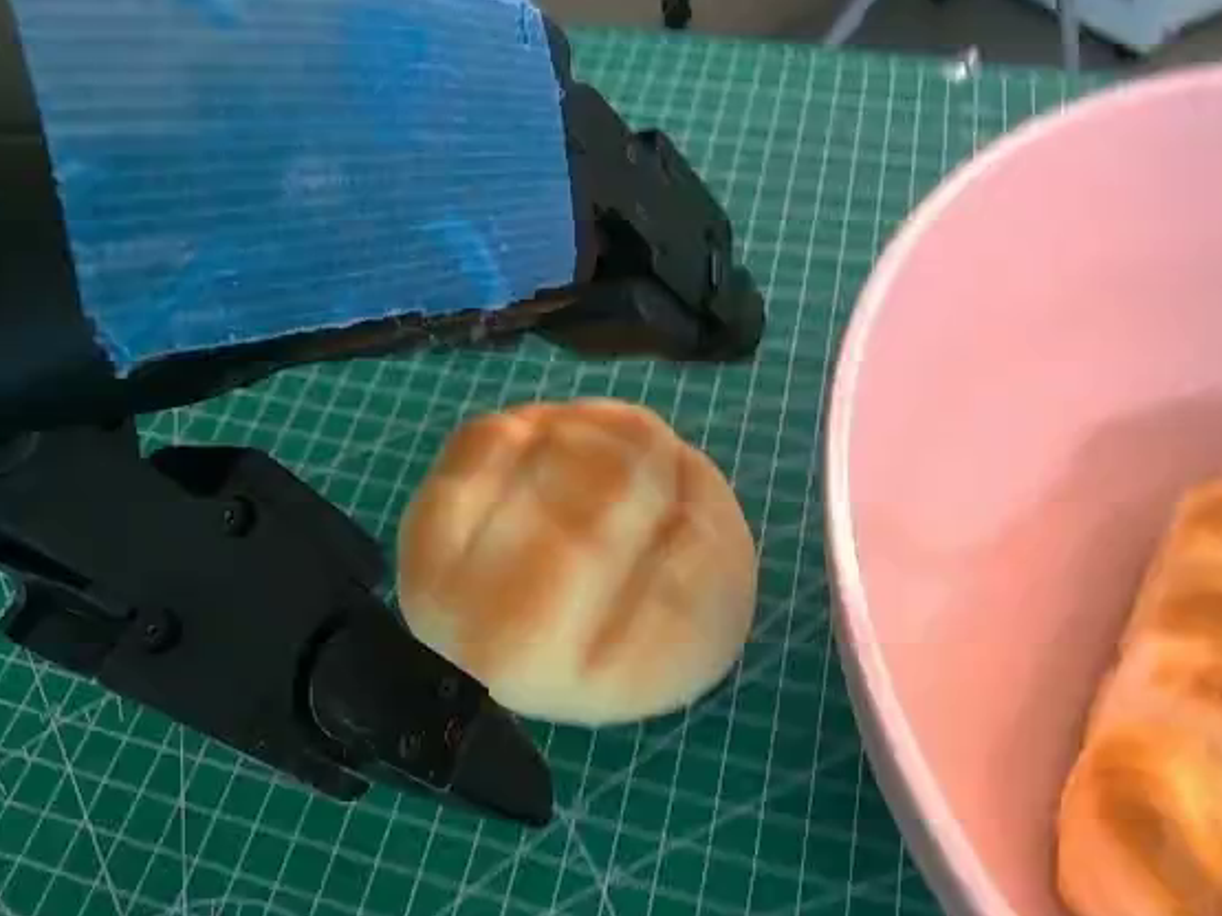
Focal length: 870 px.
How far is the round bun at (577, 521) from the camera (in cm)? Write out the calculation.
True size ≈ 6.8 cm
Endpoints: (577, 399), (577, 723)
Size in pixels = 723 − 399 = 324 px
Depth = focal length × true size ÷ size in pixels = 870 × 6.8 ÷ 324 = 18.3 cm
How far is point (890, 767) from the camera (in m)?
0.102
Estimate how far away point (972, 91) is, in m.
0.309
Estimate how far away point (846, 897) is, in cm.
17.3
